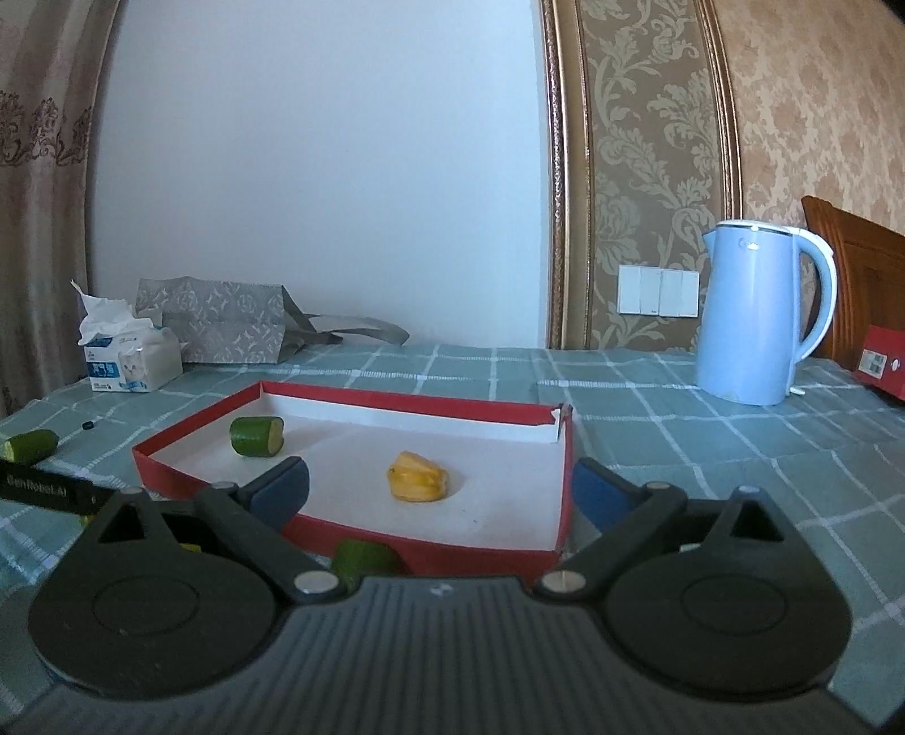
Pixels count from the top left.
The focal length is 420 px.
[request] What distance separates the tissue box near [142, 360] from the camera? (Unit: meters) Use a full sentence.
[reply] In this image, the depth of the tissue box near [142, 360] is roughly 0.457m.
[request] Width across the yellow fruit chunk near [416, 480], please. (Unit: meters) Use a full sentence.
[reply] The physical width of the yellow fruit chunk near [416, 480] comes out to 0.043m.
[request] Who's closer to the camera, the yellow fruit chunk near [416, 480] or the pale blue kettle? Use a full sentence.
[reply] In the comparison between the yellow fruit chunk near [416, 480] and the pale blue kettle, the closer to the camera is the yellow fruit chunk.
